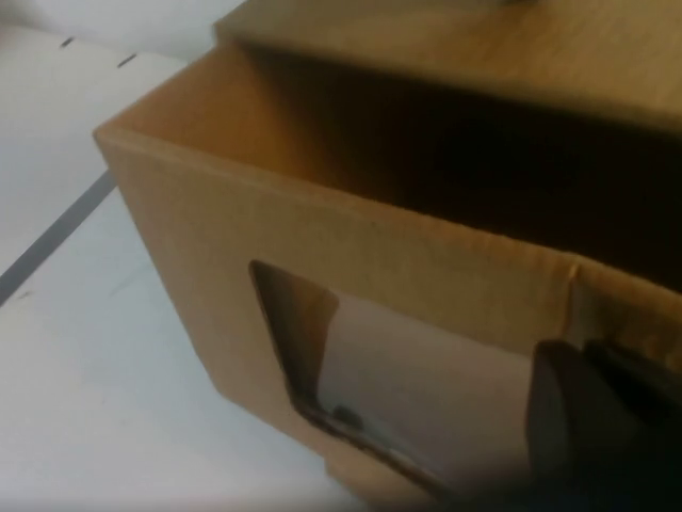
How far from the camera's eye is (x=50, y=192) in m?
0.716

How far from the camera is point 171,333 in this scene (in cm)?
52.7

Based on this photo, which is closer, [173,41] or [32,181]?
[32,181]

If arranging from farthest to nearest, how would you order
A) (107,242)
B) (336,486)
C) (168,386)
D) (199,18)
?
(199,18)
(107,242)
(168,386)
(336,486)

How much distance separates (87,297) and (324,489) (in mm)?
297

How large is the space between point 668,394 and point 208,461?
0.388m

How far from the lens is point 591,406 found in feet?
0.250

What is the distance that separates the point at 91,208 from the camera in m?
0.682

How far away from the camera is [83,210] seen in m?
0.681

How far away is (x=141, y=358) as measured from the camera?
0.512 metres

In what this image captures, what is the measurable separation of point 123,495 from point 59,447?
0.236 feet

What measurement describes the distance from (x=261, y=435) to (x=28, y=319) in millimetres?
264

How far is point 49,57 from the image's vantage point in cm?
99.9

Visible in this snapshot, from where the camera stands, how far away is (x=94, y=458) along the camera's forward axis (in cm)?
45.3

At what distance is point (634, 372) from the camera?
0.094m

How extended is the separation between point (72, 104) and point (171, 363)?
514mm

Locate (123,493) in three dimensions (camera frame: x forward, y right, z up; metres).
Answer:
(0.428, -0.138, -0.152)

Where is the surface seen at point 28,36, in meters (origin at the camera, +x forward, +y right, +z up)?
(1.083, -0.507, 0.378)

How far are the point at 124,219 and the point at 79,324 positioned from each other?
14.0 centimetres

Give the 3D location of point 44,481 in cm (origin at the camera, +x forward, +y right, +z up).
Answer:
(44.6, -19.8, -15.0)

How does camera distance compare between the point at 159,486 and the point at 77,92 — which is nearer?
the point at 159,486

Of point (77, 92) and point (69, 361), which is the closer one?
point (69, 361)

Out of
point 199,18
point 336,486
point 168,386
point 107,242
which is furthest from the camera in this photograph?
point 199,18
